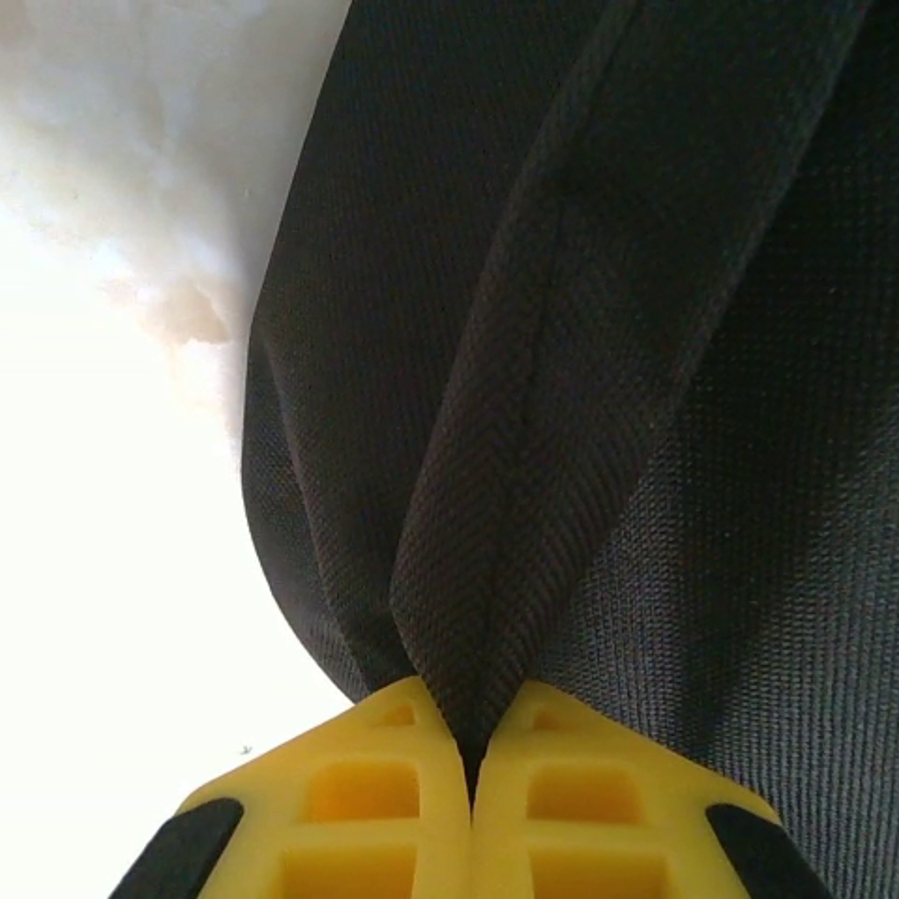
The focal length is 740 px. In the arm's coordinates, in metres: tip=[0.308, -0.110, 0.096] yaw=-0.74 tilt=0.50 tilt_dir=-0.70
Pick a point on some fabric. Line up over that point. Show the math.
Fabric: at (663, 373)
Where the gripper would land: (397, 620)
Offset right in the picture ≈ 0.024 m
Offset up in the picture ≈ 0.044 m
Picture right, in the arm's axes = (cos(yaw), sin(yaw)) = (cos(-0.74), sin(-0.74)) = (0.738, -0.674)
Picture up, in the arm's axes = (-sin(yaw), cos(yaw)) = (0.674, 0.738)
Move = offset right × picture right + offset up × picture up = 0.024 × (0.738, -0.674) + 0.044 × (0.674, 0.738) = (0.047, 0.016) m
New position = tip + move = (0.308, -0.110) + (0.047, 0.016) = (0.355, -0.094) m
Length of the move = √(0.047² + 0.016²) = 0.050 m
Already lined up (within 0.02 m)? 0.050 ≥ 0.02, so no
